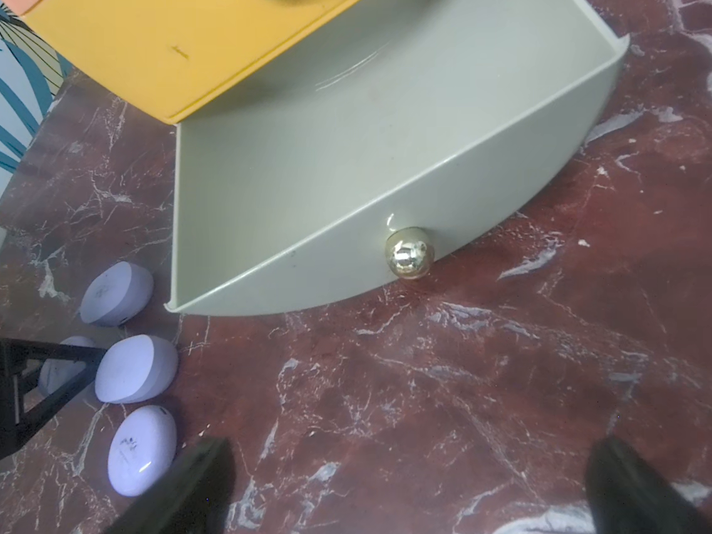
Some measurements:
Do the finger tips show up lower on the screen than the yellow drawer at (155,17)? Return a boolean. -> True.
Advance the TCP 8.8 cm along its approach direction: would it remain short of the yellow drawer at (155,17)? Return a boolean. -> True
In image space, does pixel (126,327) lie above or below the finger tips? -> In the 2D image, pixel (126,327) is above the finger tips.
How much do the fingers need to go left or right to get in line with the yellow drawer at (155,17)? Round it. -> Close to 12 cm left.
